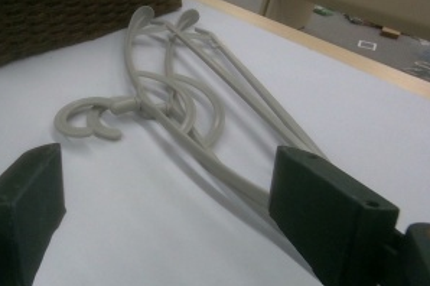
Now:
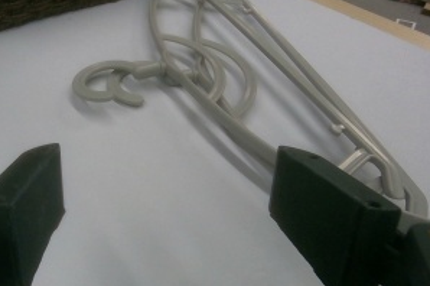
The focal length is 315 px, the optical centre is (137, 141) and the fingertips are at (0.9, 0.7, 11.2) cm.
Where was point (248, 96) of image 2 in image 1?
[217, 126]
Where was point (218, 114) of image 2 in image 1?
[189, 145]
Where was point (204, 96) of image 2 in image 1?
[175, 128]
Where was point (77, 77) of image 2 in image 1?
[58, 114]
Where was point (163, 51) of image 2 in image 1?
[138, 86]
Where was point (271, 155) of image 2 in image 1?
[239, 182]
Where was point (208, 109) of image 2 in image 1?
[180, 140]
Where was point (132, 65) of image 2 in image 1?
[109, 101]
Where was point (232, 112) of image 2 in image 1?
[203, 142]
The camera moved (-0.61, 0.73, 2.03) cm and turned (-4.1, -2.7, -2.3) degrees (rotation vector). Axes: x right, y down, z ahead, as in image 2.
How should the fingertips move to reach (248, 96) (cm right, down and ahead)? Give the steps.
In image 1: (217, 126)
Lens distortion: small, but the shift is too small to rely on once the turn is undone
Depth by eye ≈ 27.5 cm
Right of the camera = (x - centre x) × depth / focal length = (248 - 137) × 27.5 / 315 = 9.7 cm
Down from the camera = (y - centre y) × depth / focal length = (96 - 141) × 27.5 / 315 = -3.9 cm
Offset = (right, down, depth) - fingertips = (9.7, -3.9, 27.5) - (0.9, 0.7, 11.2) = (8.8, -4.6, 16.3) cm
Would the fingertips close on that exact spot? no
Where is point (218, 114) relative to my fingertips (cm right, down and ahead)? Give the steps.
In image 1: (189, 145)
Lens distortion: small, but the shift is too small to rely on once the turn is undone
Depth by eye ≈ 25.2 cm
Right of the camera = (x - centre x) × depth / focal length = (218 - 137) × 25.2 / 315 = 6.5 cm
Down from the camera = (y - centre y) × depth / focal length = (114 - 141) × 25.2 / 315 = -2.2 cm
Offset = (right, down, depth) - fingertips = (6.5, -2.2, 25.2) - (0.9, 0.7, 11.2) = (5.6, -2.9, 14.0) cm
Would the fingertips close on that exact spot? no
